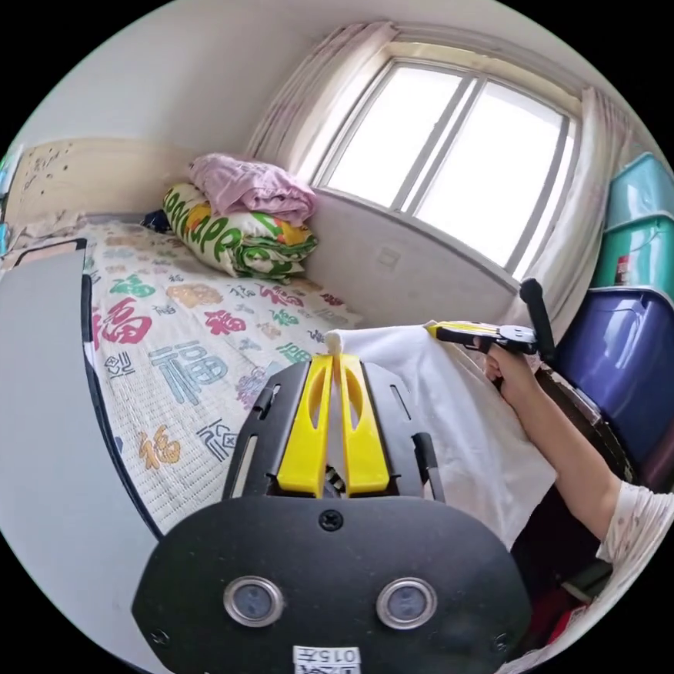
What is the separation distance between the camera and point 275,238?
1.401 m

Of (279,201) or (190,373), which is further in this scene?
(279,201)

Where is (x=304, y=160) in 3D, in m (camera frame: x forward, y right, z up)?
(1.651, -0.306, 1.671)

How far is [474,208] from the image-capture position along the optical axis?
1.344 m

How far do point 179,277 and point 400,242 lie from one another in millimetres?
1432

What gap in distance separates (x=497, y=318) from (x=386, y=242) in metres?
0.932

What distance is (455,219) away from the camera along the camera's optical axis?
1.440 meters

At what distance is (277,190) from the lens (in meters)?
1.259

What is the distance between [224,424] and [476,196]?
83.07 inches

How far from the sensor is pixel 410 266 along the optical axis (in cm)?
143.5

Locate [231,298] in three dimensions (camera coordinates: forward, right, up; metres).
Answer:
(1.049, -0.547, 0.205)

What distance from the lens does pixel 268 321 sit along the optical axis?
3.354ft

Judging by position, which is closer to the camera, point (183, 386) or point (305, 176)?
point (183, 386)

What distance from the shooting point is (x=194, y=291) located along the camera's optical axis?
936 mm

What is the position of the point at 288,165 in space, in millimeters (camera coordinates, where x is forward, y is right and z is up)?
(1623, -440, 1596)

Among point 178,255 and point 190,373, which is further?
point 178,255

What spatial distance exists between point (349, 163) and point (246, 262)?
1551 millimetres

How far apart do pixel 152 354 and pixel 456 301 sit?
1598 millimetres

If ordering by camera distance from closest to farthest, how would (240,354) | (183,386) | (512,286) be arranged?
(183,386) → (240,354) → (512,286)

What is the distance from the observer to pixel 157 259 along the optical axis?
1.050 m

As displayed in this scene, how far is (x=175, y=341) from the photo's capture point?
0.605 meters

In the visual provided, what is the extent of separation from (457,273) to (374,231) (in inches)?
26.41

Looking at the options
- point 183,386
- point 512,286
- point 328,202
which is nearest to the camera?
point 183,386
